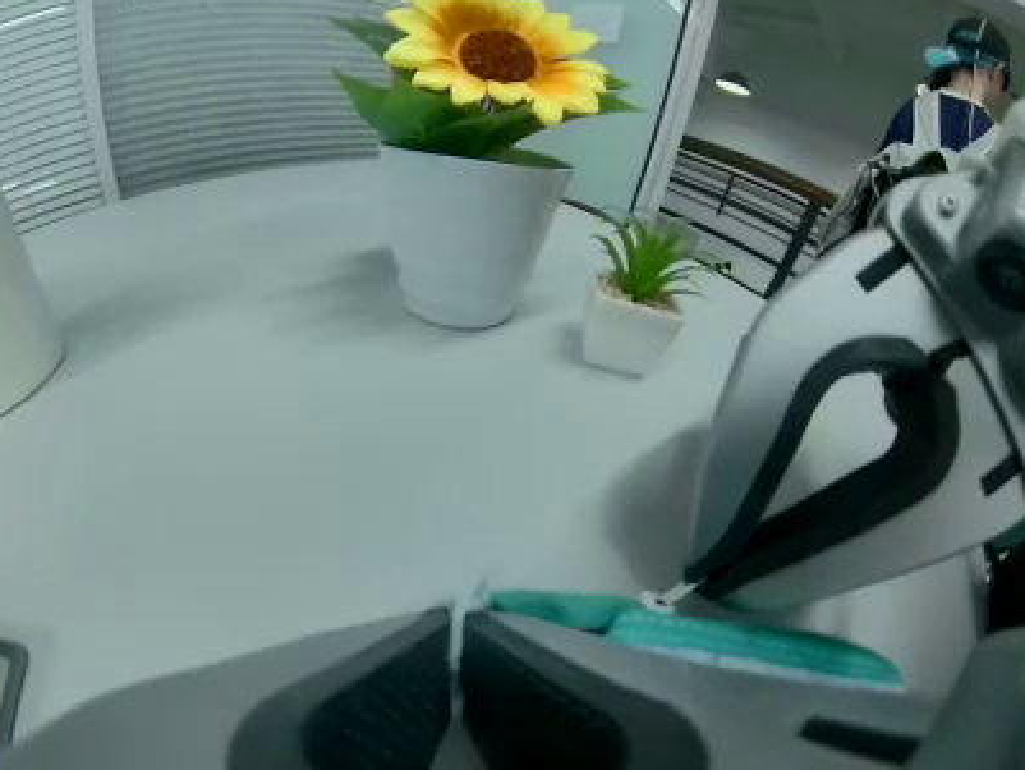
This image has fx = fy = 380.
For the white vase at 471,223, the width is 3.2in.
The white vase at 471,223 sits 6.9in from the camera.
